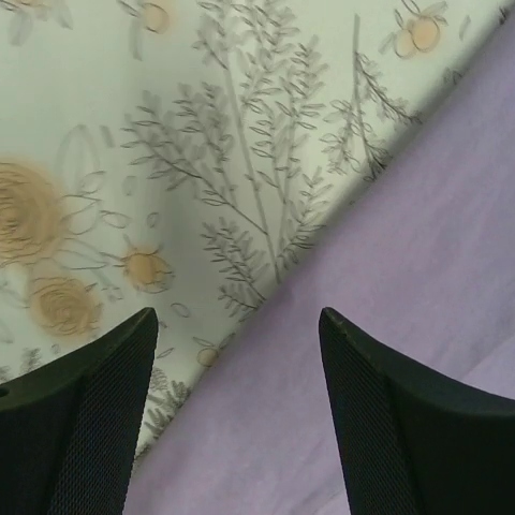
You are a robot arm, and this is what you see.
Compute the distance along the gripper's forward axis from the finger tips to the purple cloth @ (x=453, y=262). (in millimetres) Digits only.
30
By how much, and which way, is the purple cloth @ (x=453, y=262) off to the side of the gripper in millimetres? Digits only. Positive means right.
+89
